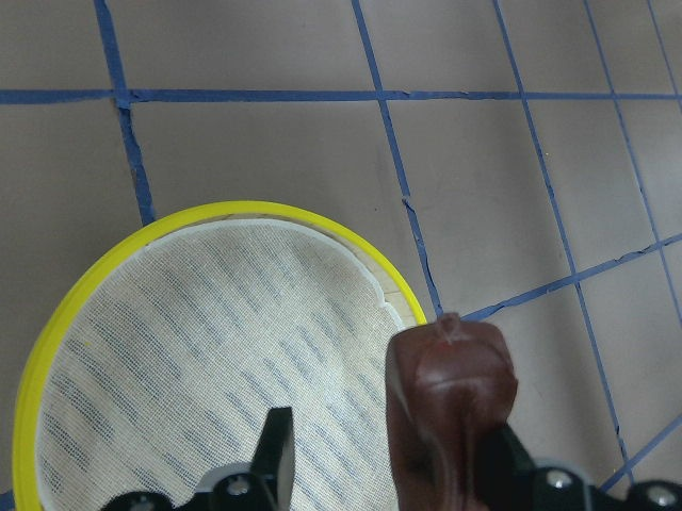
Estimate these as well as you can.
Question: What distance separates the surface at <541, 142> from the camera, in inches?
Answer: Around 24.5 in

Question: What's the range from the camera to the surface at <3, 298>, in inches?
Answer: Around 11.4 in

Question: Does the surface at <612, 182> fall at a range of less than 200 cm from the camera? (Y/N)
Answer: Y

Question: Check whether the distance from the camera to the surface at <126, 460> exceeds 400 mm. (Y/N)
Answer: N

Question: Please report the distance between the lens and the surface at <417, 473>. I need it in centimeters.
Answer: Around 16.1 cm

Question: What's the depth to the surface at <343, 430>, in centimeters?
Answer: Around 29.9 cm

